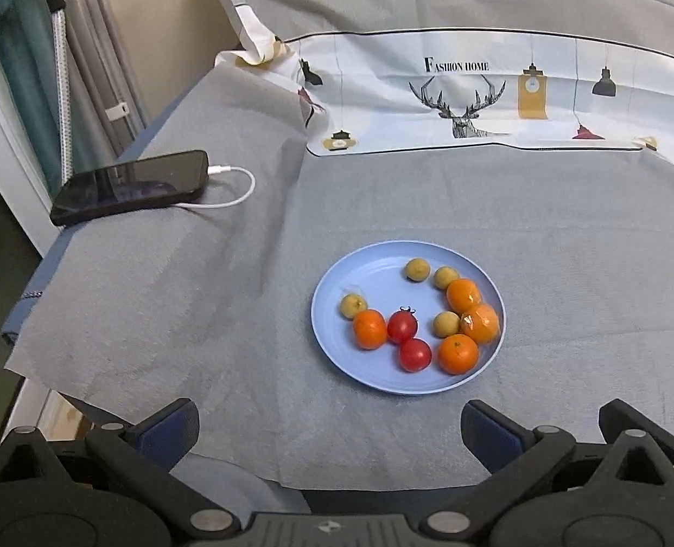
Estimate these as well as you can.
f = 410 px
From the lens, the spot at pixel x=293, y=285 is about 460 mm away.
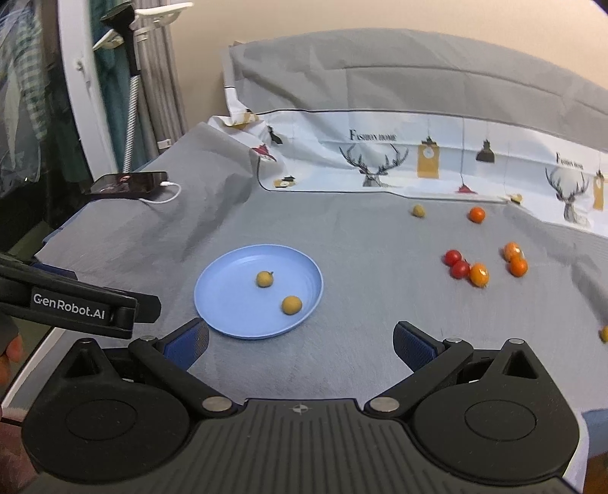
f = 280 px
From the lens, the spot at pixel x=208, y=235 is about 544 mm away.
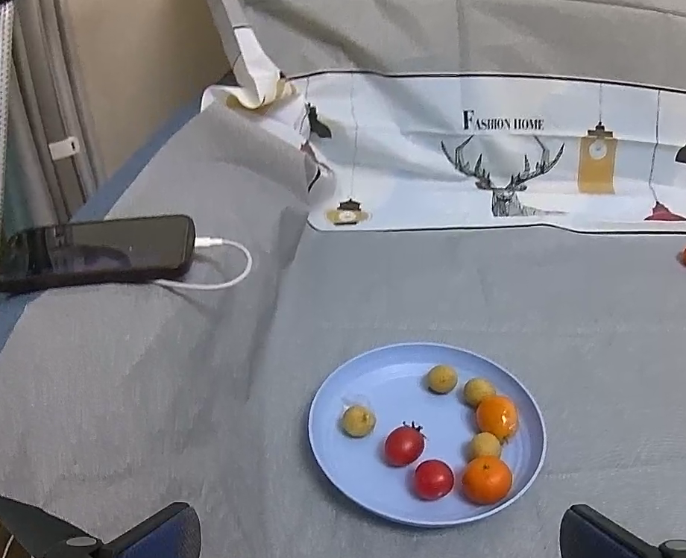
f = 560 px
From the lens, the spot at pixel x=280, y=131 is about 697 mm away.
